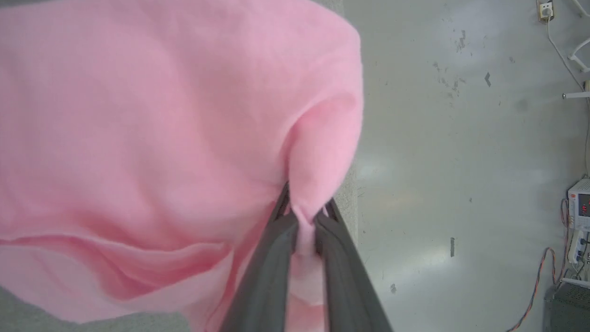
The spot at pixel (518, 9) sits 0.961 m from the camera.
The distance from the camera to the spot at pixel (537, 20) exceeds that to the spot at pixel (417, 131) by 0.282 m.
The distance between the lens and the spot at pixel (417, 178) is 0.739 m.
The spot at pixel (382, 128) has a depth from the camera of 0.686 m.
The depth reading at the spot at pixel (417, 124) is 0.738 m.
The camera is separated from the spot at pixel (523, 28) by 0.975 m.
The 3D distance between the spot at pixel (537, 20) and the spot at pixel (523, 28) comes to 0.154 m.
